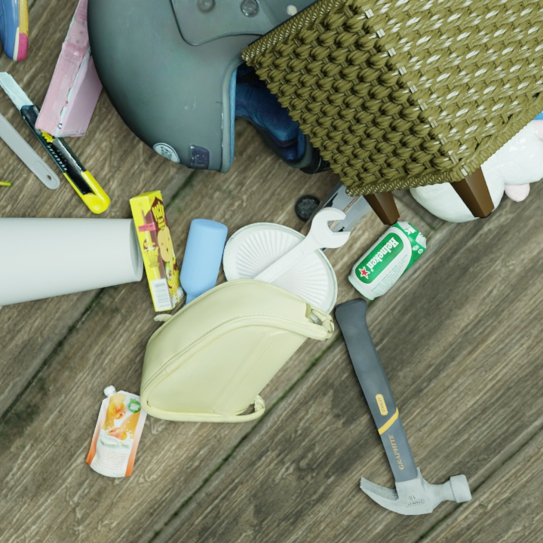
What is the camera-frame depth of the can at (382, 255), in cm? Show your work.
Opposite edges: (417, 229), (357, 291)
Actual size parallel to the image plane ≈ 10.8 cm
Apparent size = √((417 − 357)² + (291 − 229)²) = 86 px
Focal length ≈ 690 px
Distance = focal length × actual size ÷ apparent size = 690 × 10.8 ÷ 86 = 86.7 cm
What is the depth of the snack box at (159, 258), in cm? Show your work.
Opposite edges: (144, 192), (171, 310)
Actual size parallel to the image plane ≈ 15.6 cm
Apparent size = √((171 − 144)² + (310 − 192)²) = 121 px
Distance = focal length × actual size ÷ apparent size = 690 × 15.6 ÷ 121 = 89.0 cm
